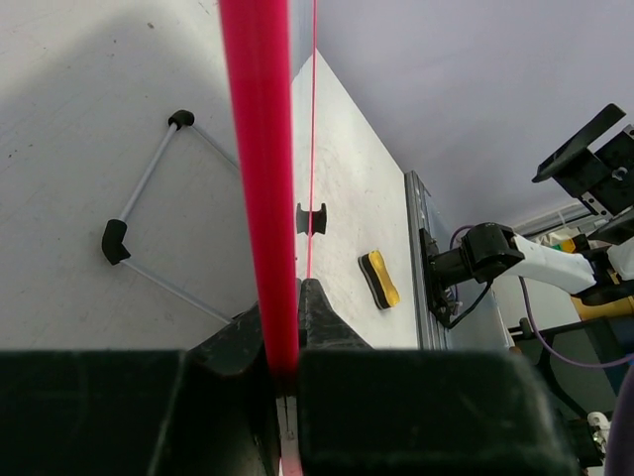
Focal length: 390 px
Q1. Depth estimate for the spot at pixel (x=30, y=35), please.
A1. 236 mm

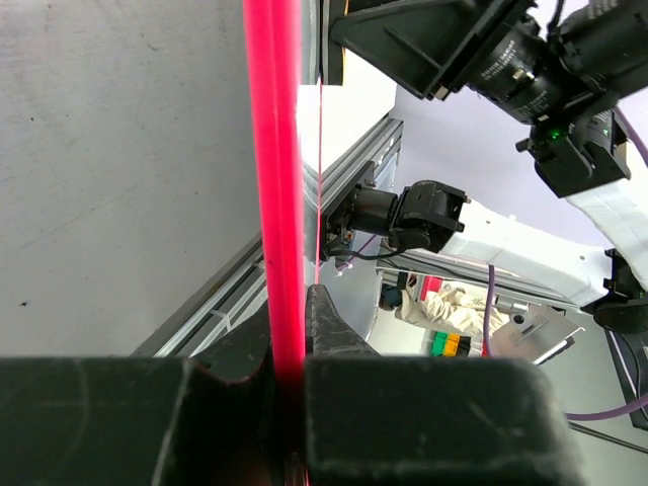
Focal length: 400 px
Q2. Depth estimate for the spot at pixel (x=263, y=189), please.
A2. 62 mm

